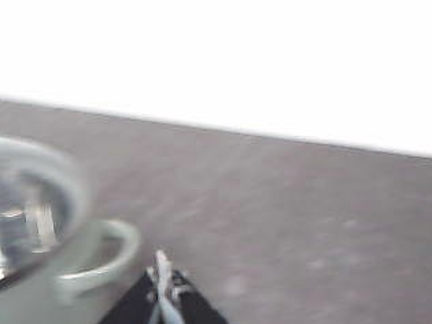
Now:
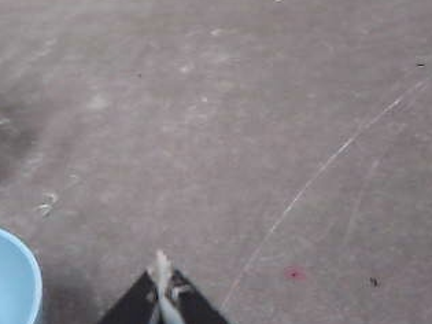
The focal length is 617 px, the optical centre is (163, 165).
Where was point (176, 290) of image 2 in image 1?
on the gripper
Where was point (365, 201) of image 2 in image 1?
out of view
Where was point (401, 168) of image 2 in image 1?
out of view
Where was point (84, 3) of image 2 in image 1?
[232, 157]
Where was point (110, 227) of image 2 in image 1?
out of view
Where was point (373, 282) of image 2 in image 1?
out of view
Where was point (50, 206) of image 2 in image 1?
out of view
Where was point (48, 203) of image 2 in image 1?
out of view
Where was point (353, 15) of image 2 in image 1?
out of view
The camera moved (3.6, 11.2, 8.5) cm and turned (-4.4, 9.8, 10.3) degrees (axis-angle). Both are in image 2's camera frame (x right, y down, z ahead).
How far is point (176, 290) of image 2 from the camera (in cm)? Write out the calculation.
Same point in image 1: it moves with the camera, so can't triangulate
Depth ~ 11.7 cm
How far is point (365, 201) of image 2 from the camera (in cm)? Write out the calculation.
Same point in image 1: out of view, so can't triangulate
Depth ~ 34.9 cm
